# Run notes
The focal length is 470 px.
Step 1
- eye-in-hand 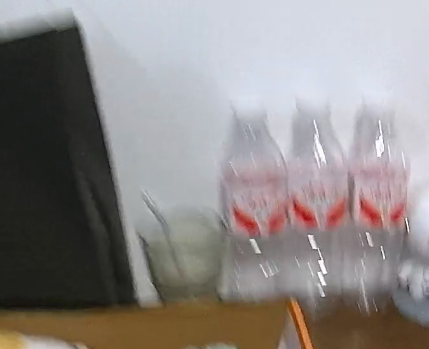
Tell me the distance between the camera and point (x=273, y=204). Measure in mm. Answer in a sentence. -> From where the picture was taken, point (x=273, y=204) is about 448 millimetres away.
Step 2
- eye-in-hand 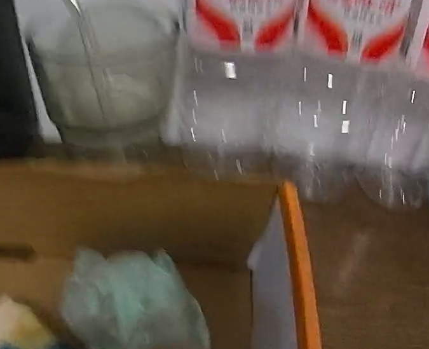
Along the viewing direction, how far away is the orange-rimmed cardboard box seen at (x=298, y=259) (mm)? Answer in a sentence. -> The orange-rimmed cardboard box seen at (x=298, y=259) sits 185 millimetres from the camera.
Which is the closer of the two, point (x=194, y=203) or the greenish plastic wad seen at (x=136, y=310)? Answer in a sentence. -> Weighing point (x=194, y=203) against the greenish plastic wad seen at (x=136, y=310) for camera distance, the nearer is the greenish plastic wad seen at (x=136, y=310).
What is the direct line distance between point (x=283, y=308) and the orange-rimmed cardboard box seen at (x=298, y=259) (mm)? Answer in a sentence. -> Point (x=283, y=308) and the orange-rimmed cardboard box seen at (x=298, y=259) sit about 23 millimetres from each other.
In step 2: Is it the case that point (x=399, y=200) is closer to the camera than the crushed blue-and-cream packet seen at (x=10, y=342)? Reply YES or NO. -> NO.
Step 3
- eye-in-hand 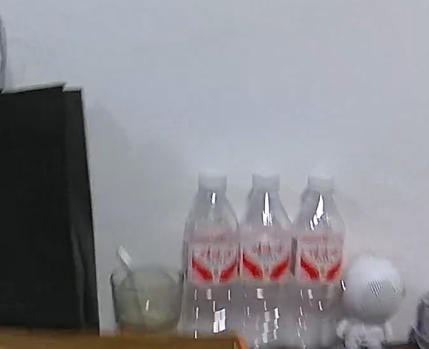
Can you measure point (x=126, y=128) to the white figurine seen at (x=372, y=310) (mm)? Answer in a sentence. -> From point (x=126, y=128) to the white figurine seen at (x=372, y=310) it is 365 millimetres.
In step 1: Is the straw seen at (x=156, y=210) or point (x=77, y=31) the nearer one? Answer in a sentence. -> Measured from the camera, the closer of the straw seen at (x=156, y=210) and point (x=77, y=31) is point (x=77, y=31).
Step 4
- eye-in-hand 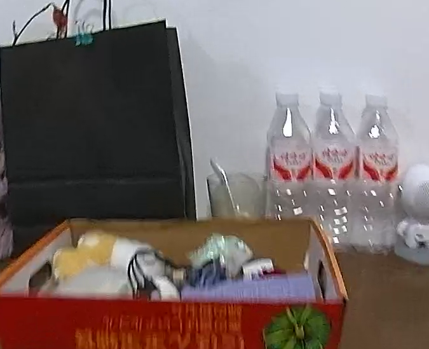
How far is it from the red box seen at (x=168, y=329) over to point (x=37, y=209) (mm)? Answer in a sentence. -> The vector from the red box seen at (x=168, y=329) to point (x=37, y=209) has a length of 333 millimetres.
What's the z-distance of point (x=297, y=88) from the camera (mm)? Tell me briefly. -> The distance from the camera to point (x=297, y=88) is 681 millimetres.
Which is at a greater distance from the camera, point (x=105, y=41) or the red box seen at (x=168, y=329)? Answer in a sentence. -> Of the pair point (x=105, y=41) and the red box seen at (x=168, y=329), the one farther out is point (x=105, y=41).
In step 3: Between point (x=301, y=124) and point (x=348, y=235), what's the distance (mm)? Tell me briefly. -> Point (x=301, y=124) and point (x=348, y=235) are 153 millimetres apart.
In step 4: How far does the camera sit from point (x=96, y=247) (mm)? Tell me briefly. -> In camera coordinates, point (x=96, y=247) has a depth of 565 millimetres.
